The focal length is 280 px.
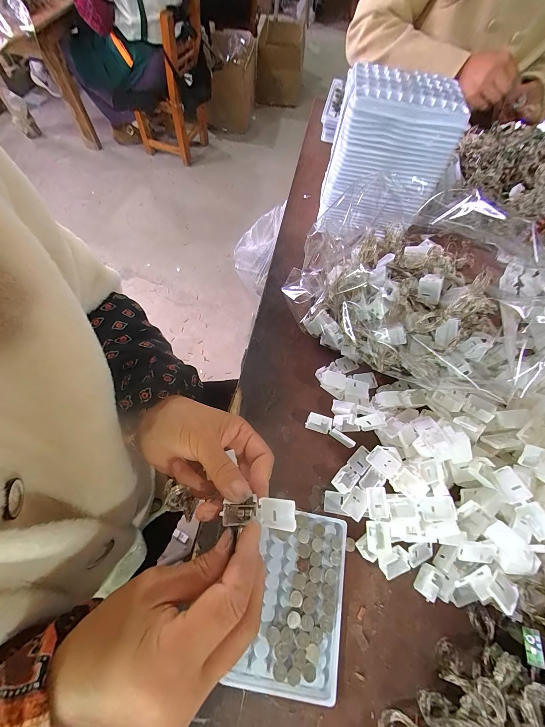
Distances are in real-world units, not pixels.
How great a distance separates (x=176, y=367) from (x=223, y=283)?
1.047 meters

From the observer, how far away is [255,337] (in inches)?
13.74

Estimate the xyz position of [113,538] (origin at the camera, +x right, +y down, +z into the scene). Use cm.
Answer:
(-14.2, 15.7, 24.9)

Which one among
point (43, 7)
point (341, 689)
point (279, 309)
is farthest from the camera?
point (43, 7)

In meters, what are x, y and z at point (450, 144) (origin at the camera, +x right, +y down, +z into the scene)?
(0.196, -0.241, 0.306)

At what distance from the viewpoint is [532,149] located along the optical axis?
18.39 inches

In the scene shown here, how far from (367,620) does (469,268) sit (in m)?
0.368

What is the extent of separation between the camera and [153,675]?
5.12 inches

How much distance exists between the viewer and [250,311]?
3.854ft

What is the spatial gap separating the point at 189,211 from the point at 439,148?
142.3 cm

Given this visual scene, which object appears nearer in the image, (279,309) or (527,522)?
(527,522)

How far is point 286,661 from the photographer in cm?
22.6

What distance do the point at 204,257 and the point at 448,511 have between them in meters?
1.304

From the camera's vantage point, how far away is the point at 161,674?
5.10 inches

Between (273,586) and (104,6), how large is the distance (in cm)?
181.6

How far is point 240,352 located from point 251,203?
86.6 centimetres

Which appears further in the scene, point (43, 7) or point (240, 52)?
point (240, 52)

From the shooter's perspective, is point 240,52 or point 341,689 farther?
point 240,52

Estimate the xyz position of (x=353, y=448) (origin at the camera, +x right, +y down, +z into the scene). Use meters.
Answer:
(0.087, 0.092, 0.301)

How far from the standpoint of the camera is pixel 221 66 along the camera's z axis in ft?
5.196

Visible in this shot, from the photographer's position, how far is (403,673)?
0.234 meters

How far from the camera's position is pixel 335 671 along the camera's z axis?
230 millimetres

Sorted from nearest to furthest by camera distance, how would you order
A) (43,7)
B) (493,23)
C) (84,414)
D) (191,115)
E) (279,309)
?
1. (84,414)
2. (279,309)
3. (493,23)
4. (43,7)
5. (191,115)
